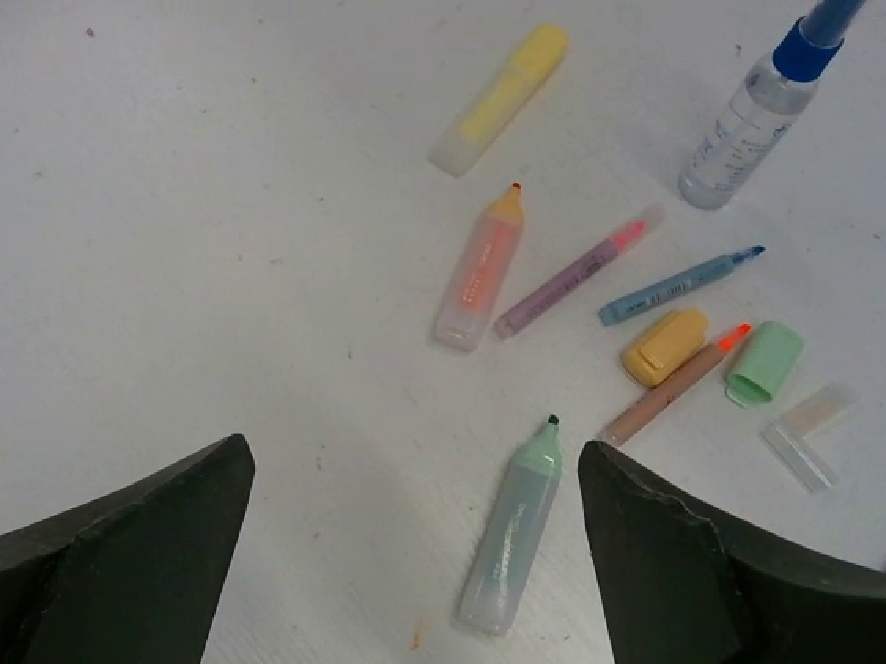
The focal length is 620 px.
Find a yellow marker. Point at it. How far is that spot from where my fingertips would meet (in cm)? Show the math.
Where the fingertips would meet: at (413, 455), depth ≈ 14.9 cm
Yellow marker: at (538, 55), depth ≈ 36.4 cm
Forward = object depth - fingertip depth = 36.4 - 14.9 = 21.5 cm
Right of the fingertips ≈ 6.6 cm
Down from the fingertips ≈ -21.4 cm
Total distance = √(forward² + right² + down²) = √(21.5² + 6.6² + (-21.4)²) = 31.0 cm
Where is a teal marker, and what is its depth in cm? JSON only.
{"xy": [716, 268], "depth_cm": 33.1}
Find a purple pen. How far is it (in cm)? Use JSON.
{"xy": [647, 221], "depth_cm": 34.6}
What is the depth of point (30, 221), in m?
0.33
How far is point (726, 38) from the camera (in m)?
0.40
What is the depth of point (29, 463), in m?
0.28
